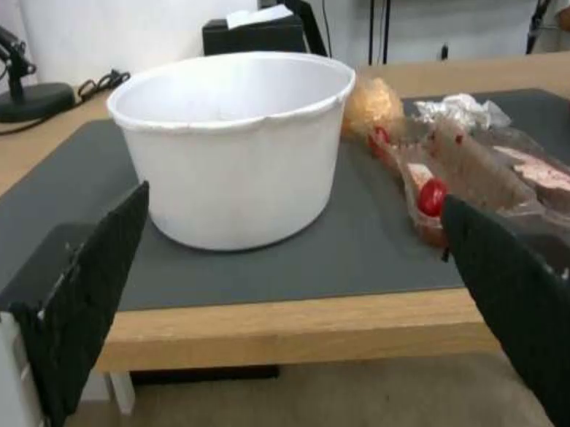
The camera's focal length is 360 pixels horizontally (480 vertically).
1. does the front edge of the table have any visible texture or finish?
Yes, it has a light wood look.
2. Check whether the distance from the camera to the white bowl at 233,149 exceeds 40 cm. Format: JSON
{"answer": false}
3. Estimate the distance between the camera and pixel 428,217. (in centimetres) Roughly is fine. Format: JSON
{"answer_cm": 29}
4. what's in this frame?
A robot gripper's dark fingers frame a tabletop with a big white tub on a dark mat, and some clear plastic packaging with red bits in it off to the right.
